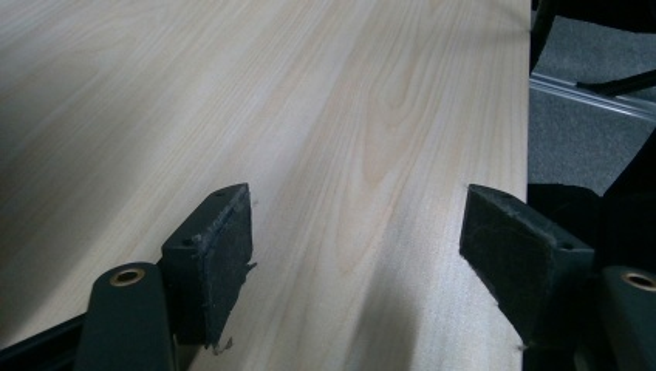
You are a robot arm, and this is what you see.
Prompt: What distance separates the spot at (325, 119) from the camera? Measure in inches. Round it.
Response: 7 inches

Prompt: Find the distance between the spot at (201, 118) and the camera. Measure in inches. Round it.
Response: 7 inches

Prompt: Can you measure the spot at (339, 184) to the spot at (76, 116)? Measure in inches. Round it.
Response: 5 inches

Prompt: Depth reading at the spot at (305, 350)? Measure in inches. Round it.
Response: 5 inches

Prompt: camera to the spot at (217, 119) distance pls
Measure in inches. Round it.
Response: 7 inches

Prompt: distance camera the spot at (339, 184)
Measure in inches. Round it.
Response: 6 inches

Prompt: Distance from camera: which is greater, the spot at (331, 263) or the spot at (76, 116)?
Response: the spot at (76, 116)

